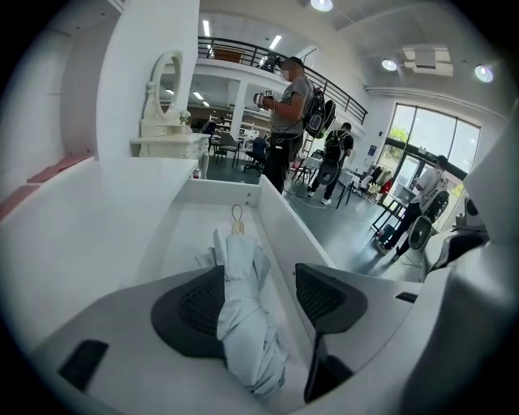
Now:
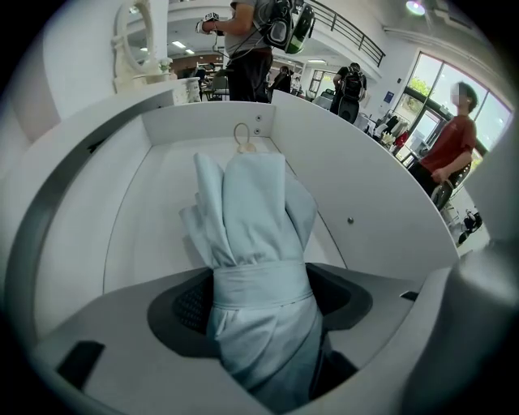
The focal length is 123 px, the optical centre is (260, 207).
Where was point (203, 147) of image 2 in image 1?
[208, 213]
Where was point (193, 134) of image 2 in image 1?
[202, 200]
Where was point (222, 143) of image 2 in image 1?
[222, 211]
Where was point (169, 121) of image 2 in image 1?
[187, 189]
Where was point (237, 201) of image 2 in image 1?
[226, 259]
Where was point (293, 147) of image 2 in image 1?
[268, 220]
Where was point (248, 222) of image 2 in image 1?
[230, 268]
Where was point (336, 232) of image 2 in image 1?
[288, 280]
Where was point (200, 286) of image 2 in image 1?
on the gripper
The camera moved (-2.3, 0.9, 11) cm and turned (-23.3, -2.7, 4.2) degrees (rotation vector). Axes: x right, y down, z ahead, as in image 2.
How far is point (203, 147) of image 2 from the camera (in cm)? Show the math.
Same point in image 1: (208, 213)
Lens distortion: too large to triangulate
Depth by eye ≈ 22.0 cm
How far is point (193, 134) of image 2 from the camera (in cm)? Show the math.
Same point in image 1: (202, 200)
Lens distortion: too large to triangulate
Depth by eye ≈ 22.9 cm
